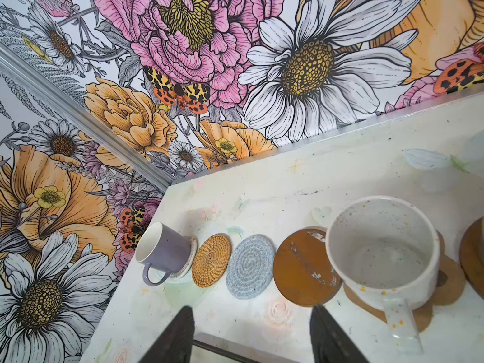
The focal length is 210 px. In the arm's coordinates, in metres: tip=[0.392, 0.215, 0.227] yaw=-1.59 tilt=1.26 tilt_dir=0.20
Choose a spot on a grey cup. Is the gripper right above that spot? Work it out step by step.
Grey cup: at (163, 250)
Spot straight below the gripper: (359, 362)
Offset right in the picture ≈ -0.312 m
Offset up in the picture ≈ 0.187 m
Picture right, in the arm's axes = (cos(yaw), sin(yaw)) = (cos(-1.59), sin(-1.59)) = (-0.019, -1.000)
Picture up, in the arm's axes = (-sin(yaw), cos(yaw)) = (1.000, -0.019)
Move = offset right × picture right + offset up × picture up = -0.312 × (-0.019, -1.000) + 0.187 × (1.000, -0.019) = (0.193, 0.308) m
New position = tip + move = (0.392, 0.215) + (0.193, 0.308) = (0.585, 0.523) m
Distance to move = √(0.193² + 0.308²) = 0.363 m
Lined up (within 0.02 m)? 0.363 ≥ 0.02, so no
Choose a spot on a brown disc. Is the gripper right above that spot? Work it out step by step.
Brown disc: at (211, 262)
Spot straight below the gripper: (359, 362)
Offset right in the picture ≈ -0.240 m
Offset up in the picture ≈ 0.171 m
Picture right, in the arm's axes = (cos(yaw), sin(yaw)) = (cos(-1.59), sin(-1.59)) = (-0.019, -1.000)
Picture up, in the arm's axes = (-sin(yaw), cos(yaw)) = (1.000, -0.019)
Move = offset right × picture right + offset up × picture up = -0.240 × (-0.019, -1.000) + 0.171 × (1.000, -0.019) = (0.176, 0.237) m
New position = tip + move = (0.392, 0.215) + (0.176, 0.237) = (0.568, 0.452) m
Distance to move = √(0.176² + 0.237²) = 0.295 m
Lined up (within 0.02 m)? 0.295 ≥ 0.02, so no
